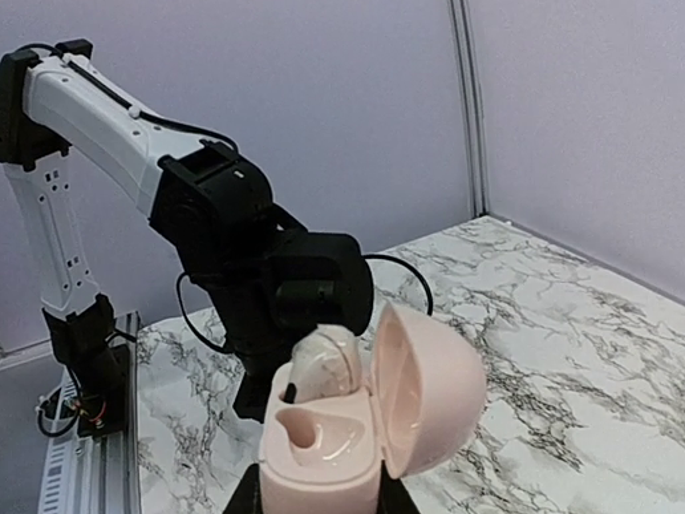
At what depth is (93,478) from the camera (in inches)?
16.21

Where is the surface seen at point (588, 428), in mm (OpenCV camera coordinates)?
(244, 168, 386)

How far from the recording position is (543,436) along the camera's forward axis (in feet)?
1.292

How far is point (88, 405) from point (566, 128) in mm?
832

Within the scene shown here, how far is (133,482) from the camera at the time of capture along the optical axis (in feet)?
1.343

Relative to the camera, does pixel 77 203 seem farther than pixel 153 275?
No

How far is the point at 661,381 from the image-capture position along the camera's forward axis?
16.12 inches

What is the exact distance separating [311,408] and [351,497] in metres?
0.022

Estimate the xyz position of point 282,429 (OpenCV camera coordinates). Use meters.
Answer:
(-0.010, 0.030, 0.076)

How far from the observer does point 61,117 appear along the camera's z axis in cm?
32.0

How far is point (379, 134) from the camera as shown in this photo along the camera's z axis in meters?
0.845

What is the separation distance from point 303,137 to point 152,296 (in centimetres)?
39.4

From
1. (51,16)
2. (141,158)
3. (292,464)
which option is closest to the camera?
(292,464)

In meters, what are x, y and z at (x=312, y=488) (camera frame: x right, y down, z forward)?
(-0.004, 0.034, 0.062)

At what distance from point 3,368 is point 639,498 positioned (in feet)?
3.016

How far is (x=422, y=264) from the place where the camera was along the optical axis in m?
0.762

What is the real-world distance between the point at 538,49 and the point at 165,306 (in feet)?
2.621

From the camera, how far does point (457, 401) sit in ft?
0.224

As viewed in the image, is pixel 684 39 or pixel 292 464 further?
pixel 684 39

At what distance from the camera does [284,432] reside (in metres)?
0.076

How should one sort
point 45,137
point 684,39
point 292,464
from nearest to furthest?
point 292,464, point 45,137, point 684,39

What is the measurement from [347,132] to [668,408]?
2.207ft

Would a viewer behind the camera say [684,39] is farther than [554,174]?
No
